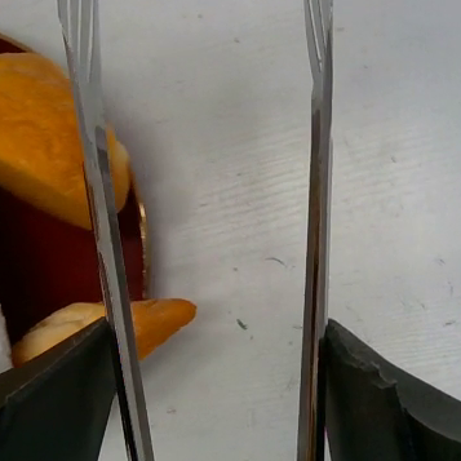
Question: How far away does the dark red plate at (71, 252) sit from the point where this was shot, in mm? Roughly is fine. Reply in plain English.
Answer: Around 330 mm.

Question: Must the jaws be moved left so they line up with the dark red plate at (71, 252)? Reply YES or NO.
Answer: YES.

